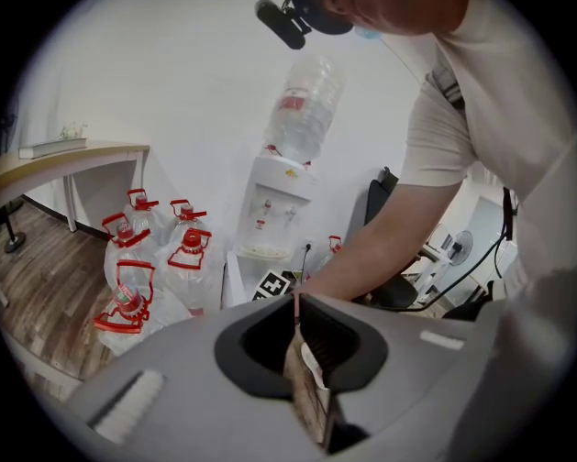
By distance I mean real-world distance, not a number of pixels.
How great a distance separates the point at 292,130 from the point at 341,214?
2.386ft

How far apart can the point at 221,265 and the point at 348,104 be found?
3.781 feet

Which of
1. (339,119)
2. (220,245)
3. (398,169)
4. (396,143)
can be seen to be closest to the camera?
(220,245)

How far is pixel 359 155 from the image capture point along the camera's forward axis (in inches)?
32.18

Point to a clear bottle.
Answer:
(305, 104)

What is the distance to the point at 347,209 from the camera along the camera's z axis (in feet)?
3.31

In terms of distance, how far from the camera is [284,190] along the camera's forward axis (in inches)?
20.81

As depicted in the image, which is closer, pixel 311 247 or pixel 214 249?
pixel 214 249

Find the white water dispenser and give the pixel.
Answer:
[275, 208]

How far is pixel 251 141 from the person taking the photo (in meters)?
0.65

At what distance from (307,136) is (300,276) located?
3.106 ft

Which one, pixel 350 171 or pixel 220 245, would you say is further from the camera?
pixel 350 171

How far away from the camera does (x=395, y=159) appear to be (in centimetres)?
88.1

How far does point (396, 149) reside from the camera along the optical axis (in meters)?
0.84

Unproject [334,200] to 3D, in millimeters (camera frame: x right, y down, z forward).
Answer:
(327, -220, 945)

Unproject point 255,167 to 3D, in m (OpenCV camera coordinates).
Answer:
(-0.120, -0.229, 0.465)

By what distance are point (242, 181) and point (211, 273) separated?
20.16 inches

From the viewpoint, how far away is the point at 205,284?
449 millimetres

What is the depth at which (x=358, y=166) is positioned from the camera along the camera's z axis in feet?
2.81
